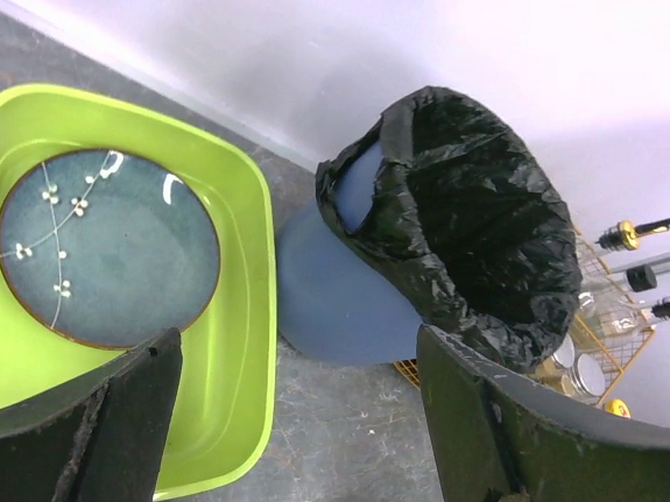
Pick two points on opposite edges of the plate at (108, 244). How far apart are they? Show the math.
True span ~ 20.8 cm
Edges: (6, 281), (207, 212)
Span in the image = sqrt((207 - 6)**2 + (281 - 212)**2) = 213 px
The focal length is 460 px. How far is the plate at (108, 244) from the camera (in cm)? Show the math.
Depth = focal length * true span / span in the image = 460 * 20.8 / 213 = 44.9 cm
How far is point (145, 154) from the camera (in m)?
0.50
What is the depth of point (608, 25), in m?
0.47
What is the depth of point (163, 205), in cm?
50.5
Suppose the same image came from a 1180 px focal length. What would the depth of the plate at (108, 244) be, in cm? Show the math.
Depth = focal length * true span / span in the image = 1180 * 20.8 / 213 = 115.2 cm
